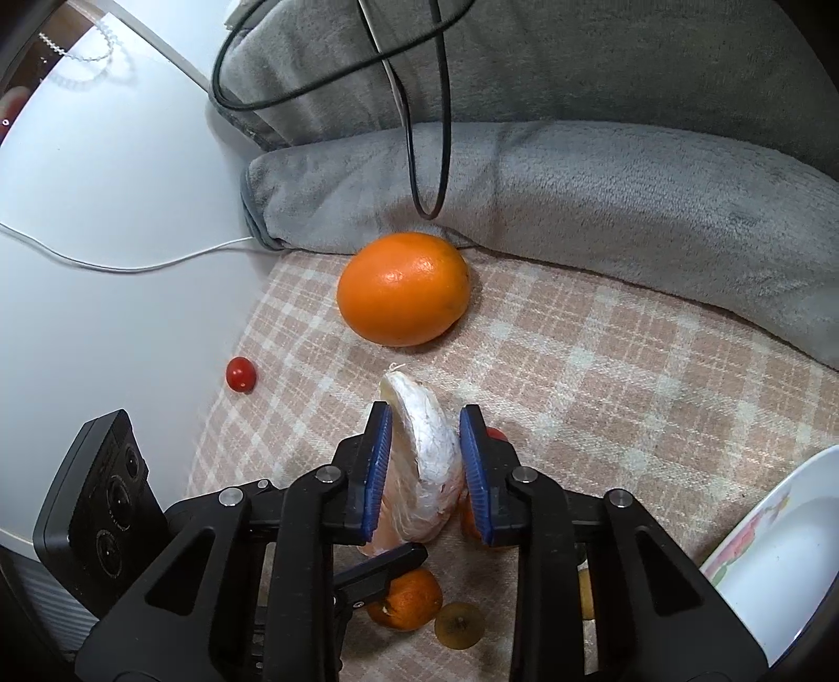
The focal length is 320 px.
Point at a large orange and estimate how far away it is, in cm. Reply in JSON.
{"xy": [403, 289], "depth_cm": 16.0}
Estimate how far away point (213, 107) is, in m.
0.230
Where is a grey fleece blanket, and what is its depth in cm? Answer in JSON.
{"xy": [651, 214], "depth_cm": 10.6}
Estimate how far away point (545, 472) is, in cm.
13.8
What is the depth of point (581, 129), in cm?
11.8
